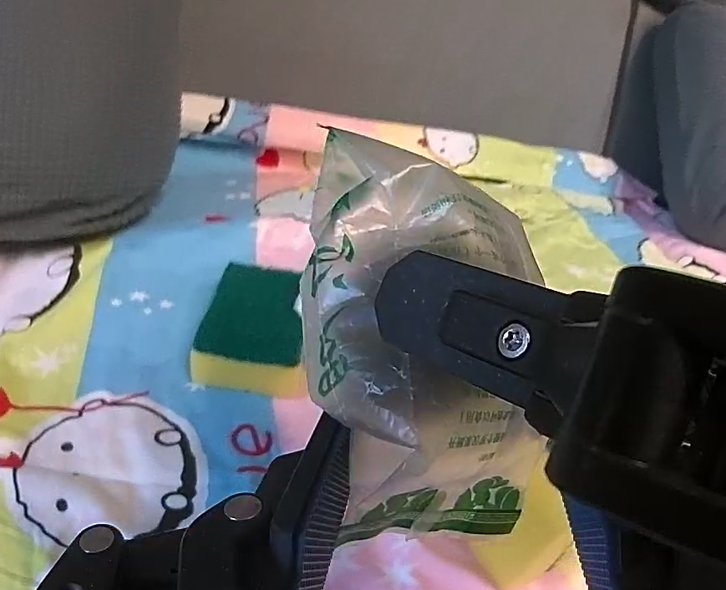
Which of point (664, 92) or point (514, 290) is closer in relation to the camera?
point (514, 290)

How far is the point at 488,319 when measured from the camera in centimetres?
7.7

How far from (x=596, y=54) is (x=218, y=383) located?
64.0cm

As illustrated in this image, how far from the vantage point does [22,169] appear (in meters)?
0.299

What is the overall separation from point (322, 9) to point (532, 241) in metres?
0.342

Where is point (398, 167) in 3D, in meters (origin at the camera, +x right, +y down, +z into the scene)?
(0.008, -0.031, 0.122)

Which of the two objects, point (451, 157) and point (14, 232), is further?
point (451, 157)

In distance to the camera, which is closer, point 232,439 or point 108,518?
point 108,518

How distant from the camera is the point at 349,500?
0.110m

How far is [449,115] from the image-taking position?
0.594 metres

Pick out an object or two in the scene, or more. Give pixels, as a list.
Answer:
- clear green-printed plastic bag (376, 402)

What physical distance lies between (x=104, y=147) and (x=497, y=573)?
0.372m

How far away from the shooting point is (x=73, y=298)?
0.323m

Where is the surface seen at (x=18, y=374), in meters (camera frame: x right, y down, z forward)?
(-0.215, 0.049, 0.263)

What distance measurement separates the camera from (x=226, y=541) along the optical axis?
0.076 m

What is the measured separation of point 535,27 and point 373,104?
23.6 centimetres

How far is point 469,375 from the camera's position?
0.079 meters

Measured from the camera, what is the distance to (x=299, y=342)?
0.290 m
